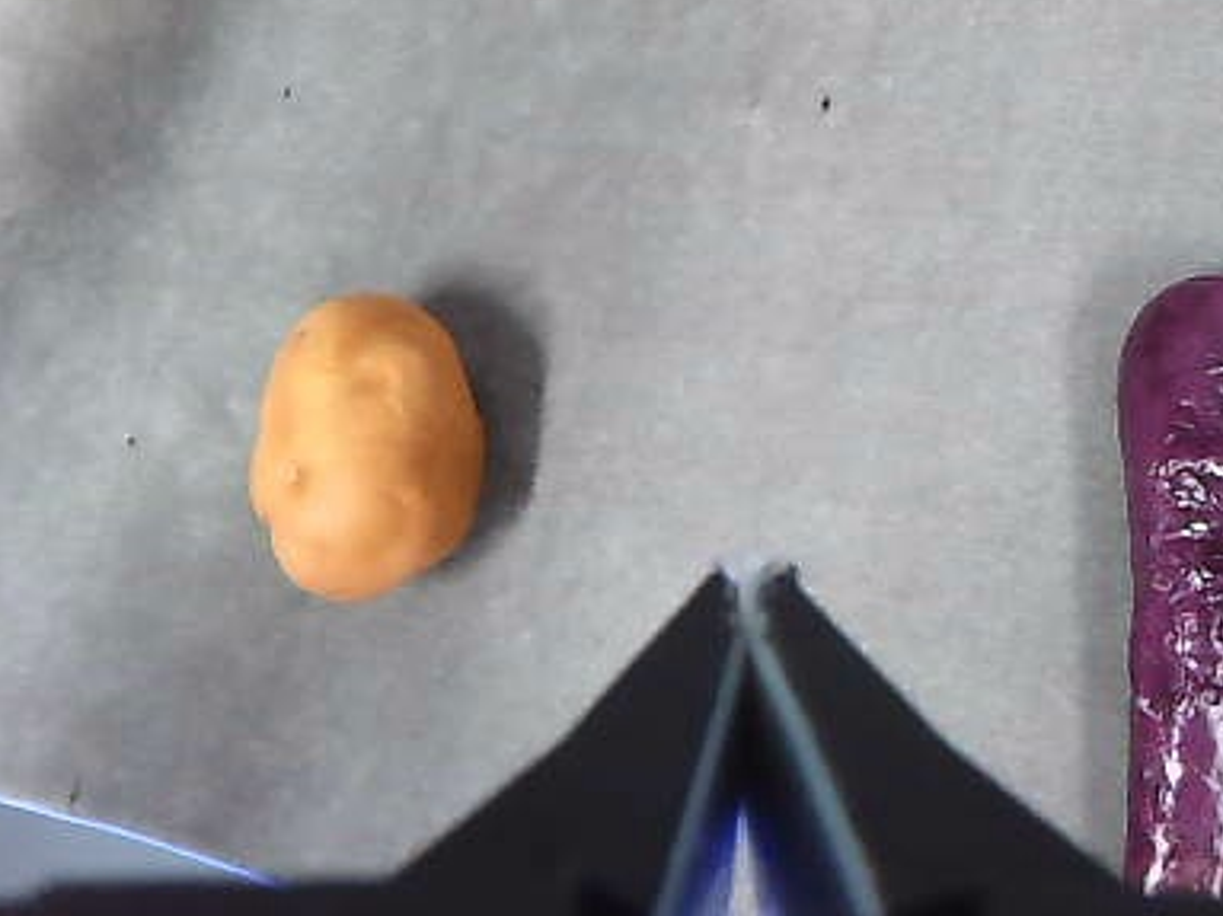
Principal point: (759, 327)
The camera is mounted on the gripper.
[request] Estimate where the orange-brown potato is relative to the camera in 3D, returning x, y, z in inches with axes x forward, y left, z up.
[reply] 15.7, 4.3, -1.3
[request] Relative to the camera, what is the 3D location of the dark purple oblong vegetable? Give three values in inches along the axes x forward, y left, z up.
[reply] 12.2, -3.8, -2.1
